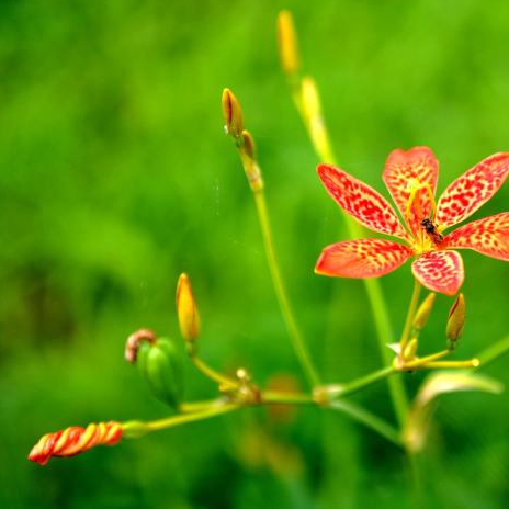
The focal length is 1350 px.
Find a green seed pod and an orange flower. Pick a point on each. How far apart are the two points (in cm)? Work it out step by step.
Green seed pod: at (161, 371), depth ≈ 29.0 cm
Orange flower: at (429, 221), depth ≈ 29.8 cm
Offset in the image plane ≈ 6.6 cm
Depth offset = 29.8 − 29.0 = 0.8 cm
Distance = √(offset in the image plane² + depth offset²) = √(6.6² + 0.8²) = 6.6 cm
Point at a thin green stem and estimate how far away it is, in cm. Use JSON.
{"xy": [282, 292], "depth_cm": 29.8}
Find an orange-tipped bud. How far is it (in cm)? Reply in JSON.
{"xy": [75, 441], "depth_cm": 27.1}
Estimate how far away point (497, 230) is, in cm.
27.7
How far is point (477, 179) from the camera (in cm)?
29.2
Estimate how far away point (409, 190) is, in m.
0.303
